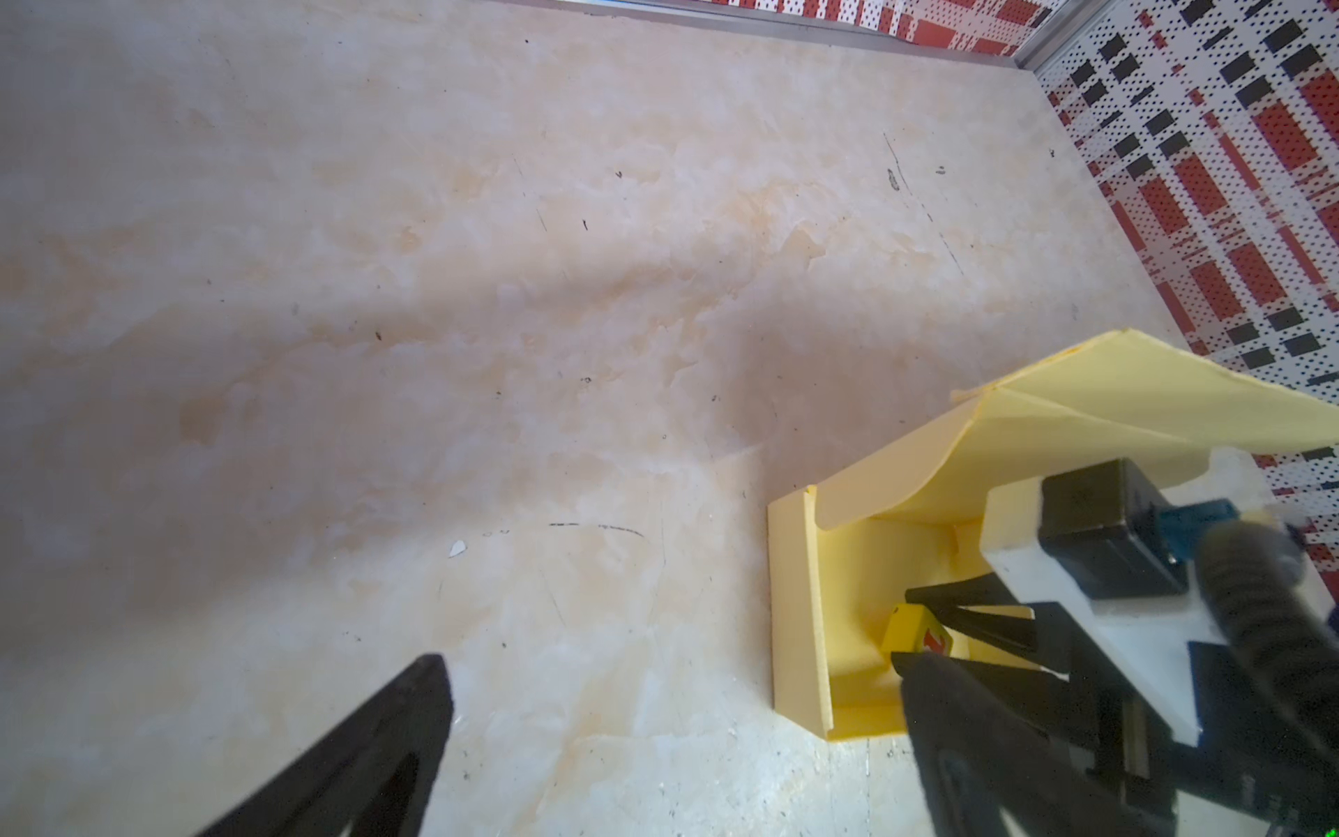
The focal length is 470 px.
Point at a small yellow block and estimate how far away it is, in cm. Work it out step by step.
Location: (913, 635)
Opposite edges: (886, 629), (946, 629)
Size in the image = 946 - 886 = 60 px
True size ≈ 3.2 cm
Distance from the camera = focal length * true size / size in the image = 470 * 3.2 / 60 = 25.1 cm
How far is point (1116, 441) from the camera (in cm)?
20.4
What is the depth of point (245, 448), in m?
0.195
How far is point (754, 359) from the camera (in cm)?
30.6
